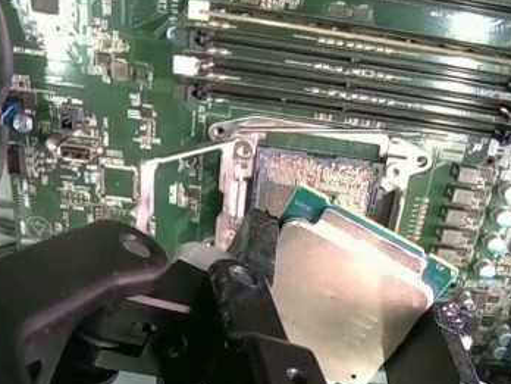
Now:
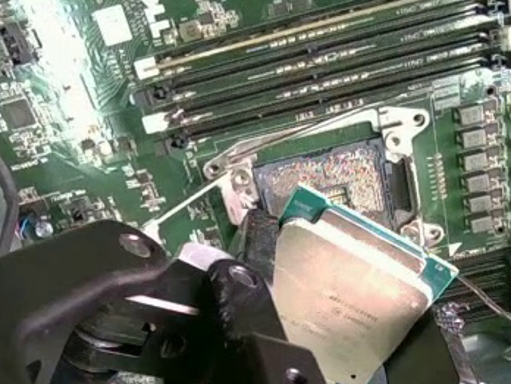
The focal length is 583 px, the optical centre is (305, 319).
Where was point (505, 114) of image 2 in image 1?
[495, 186]
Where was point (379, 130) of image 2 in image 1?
[385, 156]
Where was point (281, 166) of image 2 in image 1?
[283, 154]
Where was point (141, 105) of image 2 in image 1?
[176, 43]
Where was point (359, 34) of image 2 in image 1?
[401, 64]
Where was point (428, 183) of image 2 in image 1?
[407, 220]
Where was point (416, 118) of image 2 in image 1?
[420, 159]
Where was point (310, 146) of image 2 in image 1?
[317, 146]
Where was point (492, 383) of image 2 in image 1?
out of view
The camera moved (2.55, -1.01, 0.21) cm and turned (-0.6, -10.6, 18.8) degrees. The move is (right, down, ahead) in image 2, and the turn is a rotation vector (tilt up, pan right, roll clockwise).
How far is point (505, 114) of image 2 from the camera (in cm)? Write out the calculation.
Same point in image 1: (495, 186)
Lens distortion: small
With the camera's turn undone = (495, 186) rotated by (0.6, 10.6, -18.8) degrees = (562, 93)
Disparity in x = 562 − 505 = 57 px
Pixels from centre = 562 − 305 = 257 px
Depth = (focal length × move right − pixels from centre × move ahead) / disparity = (583 × 2.55 − 257 × 0.21) / 57 = (1486.65 − 53.97) / 57 = 1432.68 / 57 = 25.1 cm
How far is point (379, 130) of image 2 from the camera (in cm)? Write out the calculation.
Same point in image 1: (385, 156)
Lens distortion: small
With the camera's turn undone = (385, 156) rotated by (0.6, 10.6, -18.8) degrees = (436, 108)
Disparity in x = 436 − 379 = 57 px
Pixels from centre = 436 − 305 = 131 px
Depth = (focal length × move right − pixels from centre × move ahead) / disparity = (583 × 2.55 − 131 × 0.21) / 57 = (1486.65 − 27.51) / 57 = 1459.14 / 57 = 25.6 cm
